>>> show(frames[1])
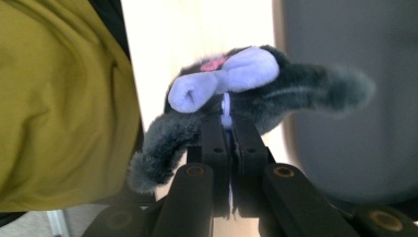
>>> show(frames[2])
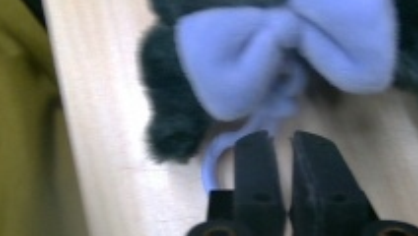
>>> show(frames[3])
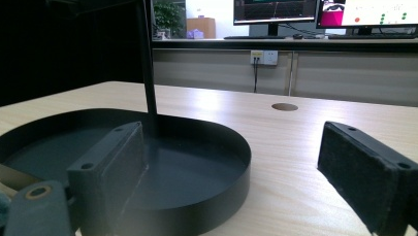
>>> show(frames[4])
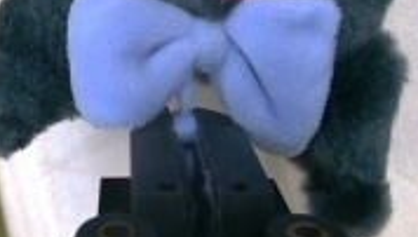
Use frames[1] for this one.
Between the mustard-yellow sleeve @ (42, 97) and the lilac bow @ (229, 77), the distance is 28.2 cm.
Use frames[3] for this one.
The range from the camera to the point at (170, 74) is 166.3 cm.
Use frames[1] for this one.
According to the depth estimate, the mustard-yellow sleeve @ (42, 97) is 28.3 cm from the camera.
